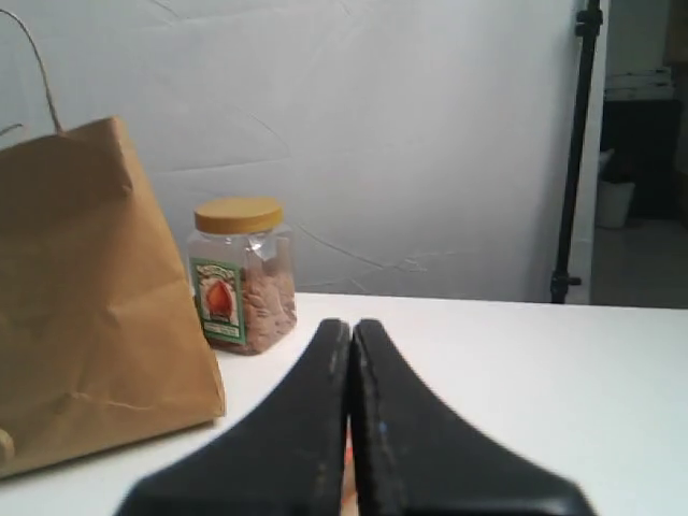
> For the spot at [653, 59] and the spot at [653, 286], how much farther from the camera is the first?
(A) 0.192 m
(B) 0.865 m
(C) 0.407 m
(D) 1.837 m
B
> Which is nearer to the camera, would you say: the spot at [230, 291] or the spot at [391, 278]?
(A) the spot at [230, 291]
(B) the spot at [391, 278]
A
> How far away does the spot at [156, 178] sit from the point where this was shot?
(A) 2.099 m
(B) 0.986 m
B
